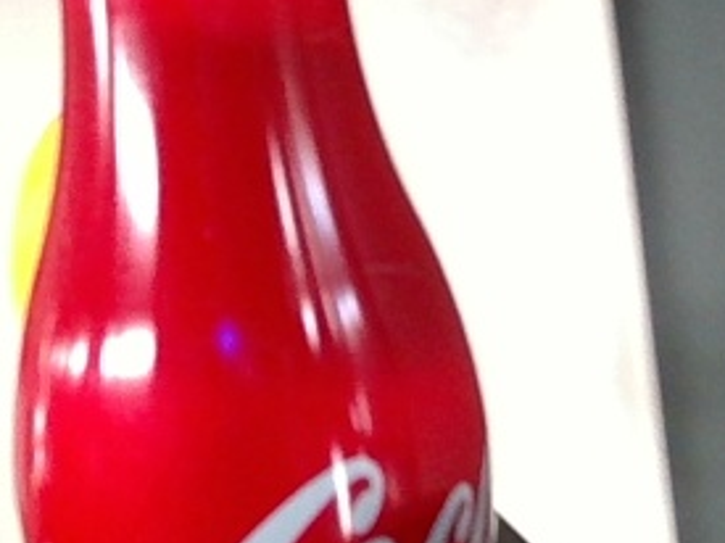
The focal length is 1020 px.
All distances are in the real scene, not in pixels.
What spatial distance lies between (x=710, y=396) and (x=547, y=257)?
0.191 feet

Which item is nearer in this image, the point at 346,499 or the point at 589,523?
the point at 346,499

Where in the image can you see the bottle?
(246, 325)

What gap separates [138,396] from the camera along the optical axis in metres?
0.085

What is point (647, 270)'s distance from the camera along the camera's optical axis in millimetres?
281

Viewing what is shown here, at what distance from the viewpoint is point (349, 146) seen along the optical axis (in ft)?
0.288

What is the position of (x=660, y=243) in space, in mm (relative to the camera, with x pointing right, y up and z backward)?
(81, 8, -278)

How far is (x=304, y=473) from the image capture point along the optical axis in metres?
0.086

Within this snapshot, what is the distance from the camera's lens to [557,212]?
282 millimetres

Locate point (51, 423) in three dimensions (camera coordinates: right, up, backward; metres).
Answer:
(-0.027, -0.013, -0.090)

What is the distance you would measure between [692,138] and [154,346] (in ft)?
0.707

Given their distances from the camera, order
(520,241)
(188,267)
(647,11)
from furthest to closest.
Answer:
(520,241) > (647,11) > (188,267)

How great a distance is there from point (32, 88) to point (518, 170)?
157mm

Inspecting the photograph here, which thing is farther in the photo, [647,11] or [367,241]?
[647,11]

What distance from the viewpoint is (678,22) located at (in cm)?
26.1

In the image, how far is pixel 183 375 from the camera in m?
0.084

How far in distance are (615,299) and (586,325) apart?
11 mm

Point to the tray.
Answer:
[512,56]

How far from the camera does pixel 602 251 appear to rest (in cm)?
28.1
